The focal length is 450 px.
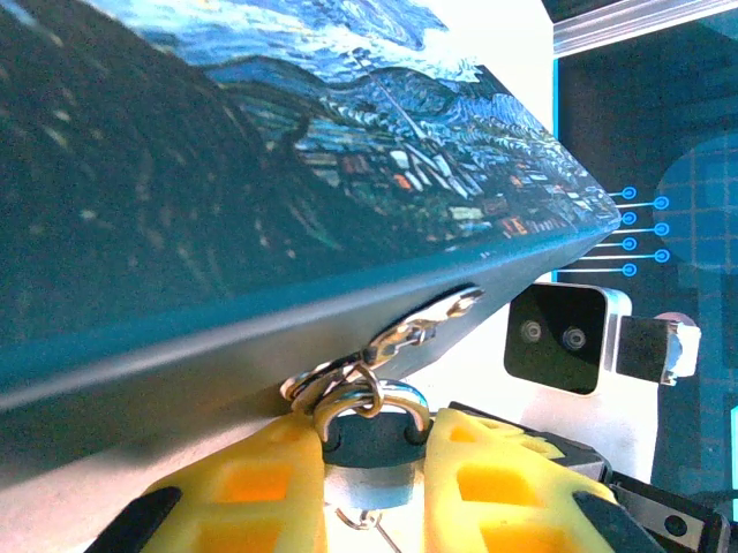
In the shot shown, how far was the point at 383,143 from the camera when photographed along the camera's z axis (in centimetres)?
7.0

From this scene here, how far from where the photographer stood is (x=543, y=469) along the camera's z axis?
6.8cm

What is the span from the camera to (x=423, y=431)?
0.079m

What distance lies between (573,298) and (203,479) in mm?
153

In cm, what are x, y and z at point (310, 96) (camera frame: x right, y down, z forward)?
(-0.8, -2.6, 6.5)

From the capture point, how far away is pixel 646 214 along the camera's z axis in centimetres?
62.0

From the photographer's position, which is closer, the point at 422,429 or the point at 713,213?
the point at 422,429

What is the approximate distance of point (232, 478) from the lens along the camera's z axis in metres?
0.065

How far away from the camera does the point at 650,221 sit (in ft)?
2.024

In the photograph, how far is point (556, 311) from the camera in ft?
0.588

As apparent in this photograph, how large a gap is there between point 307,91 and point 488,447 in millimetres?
63

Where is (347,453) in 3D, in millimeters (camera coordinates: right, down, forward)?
(-3, 29, 74)

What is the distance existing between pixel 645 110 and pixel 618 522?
0.734m

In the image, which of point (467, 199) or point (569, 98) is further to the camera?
point (569, 98)

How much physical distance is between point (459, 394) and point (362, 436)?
1.058 ft

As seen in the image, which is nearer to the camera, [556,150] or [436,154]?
[436,154]

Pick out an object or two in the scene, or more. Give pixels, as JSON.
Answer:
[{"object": "hasp", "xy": [398, 338]}]

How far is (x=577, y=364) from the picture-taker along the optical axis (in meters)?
0.171
